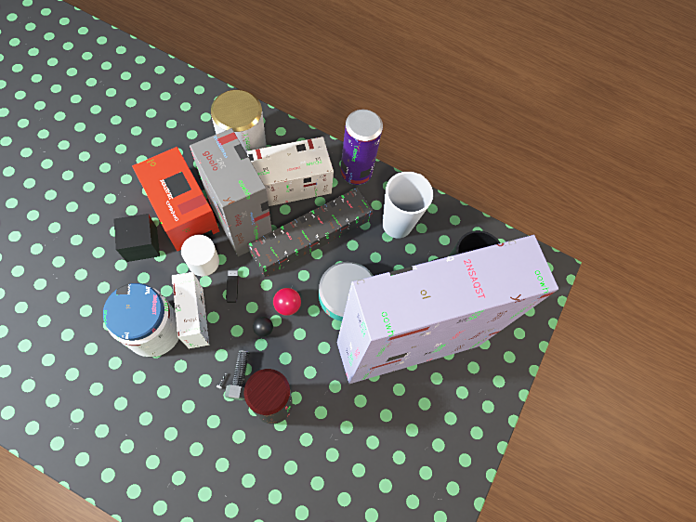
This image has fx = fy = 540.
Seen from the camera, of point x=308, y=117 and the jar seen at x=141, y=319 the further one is point x=308, y=117.
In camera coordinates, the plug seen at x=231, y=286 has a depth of 31.2 inches.
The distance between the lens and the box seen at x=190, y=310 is 27.9 inches.
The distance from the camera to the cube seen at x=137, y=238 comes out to 30.2 inches.
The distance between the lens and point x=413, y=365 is 30.6 inches.
